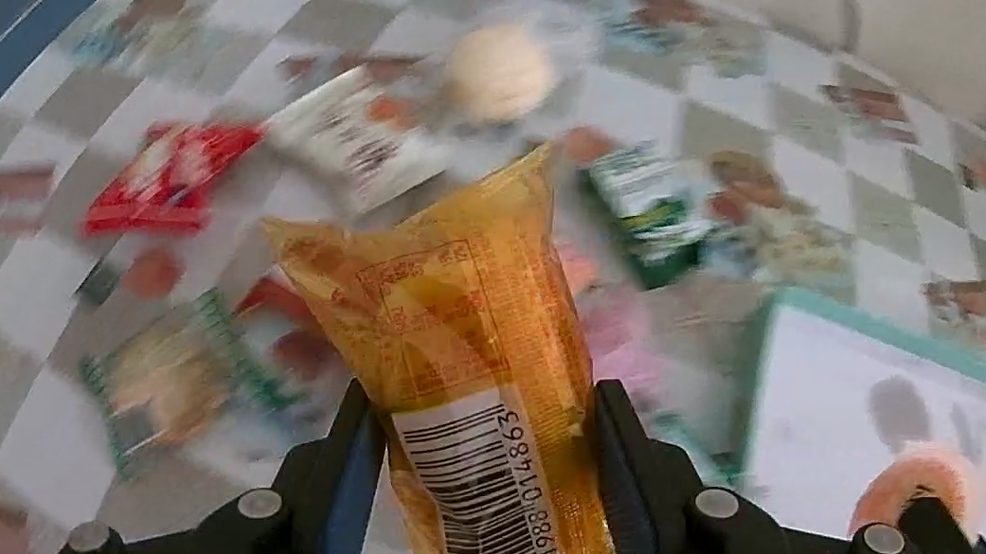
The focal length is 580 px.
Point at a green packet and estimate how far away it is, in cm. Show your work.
Pixel: (650, 206)
Edge pixels: (619, 148), (687, 270)
Size in the image = √((687 - 619)² + (270 - 148)²) = 140 px
Real size ≈ 7.2 cm
Distance = focal length × real size / size in the image = 580 × 7.2 / 140 = 29.8 cm
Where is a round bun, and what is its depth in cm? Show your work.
Pixel: (498, 69)
Edge pixels: (447, 100), (548, 49)
Size in the image = √((548 - 447)² + (100 - 49)²) = 113 px
Real size ≈ 6.3 cm
Distance = focal length × real size / size in the image = 580 × 6.3 / 113 = 32.3 cm
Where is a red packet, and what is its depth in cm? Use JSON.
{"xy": [167, 178], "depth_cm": 24.1}
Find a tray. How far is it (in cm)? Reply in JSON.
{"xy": [901, 353], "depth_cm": 26.2}
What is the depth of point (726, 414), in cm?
25.2
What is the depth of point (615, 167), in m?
0.291
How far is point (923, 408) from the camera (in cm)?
25.8
